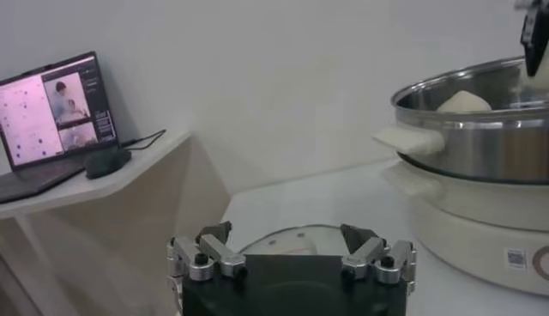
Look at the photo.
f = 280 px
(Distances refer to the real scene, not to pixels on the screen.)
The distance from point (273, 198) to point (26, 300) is 93.4 cm.
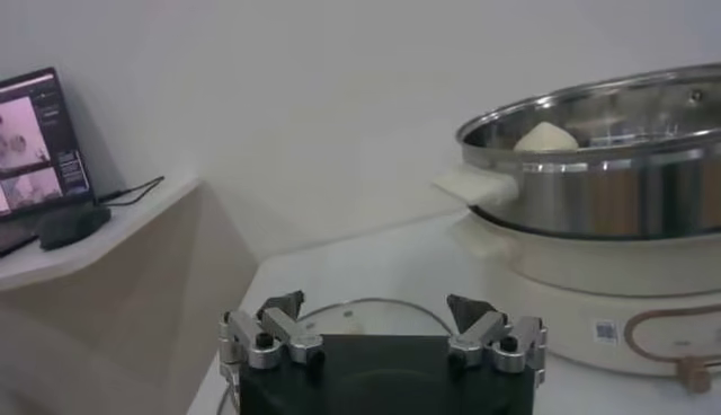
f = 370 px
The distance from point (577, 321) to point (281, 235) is 57.5 cm.
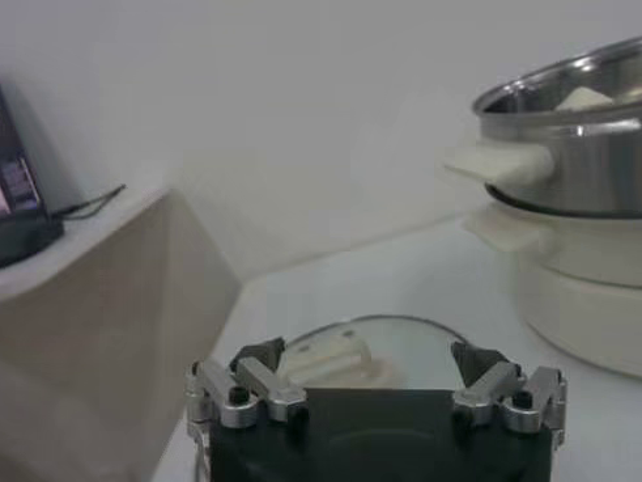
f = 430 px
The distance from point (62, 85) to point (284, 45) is 36.2 cm.
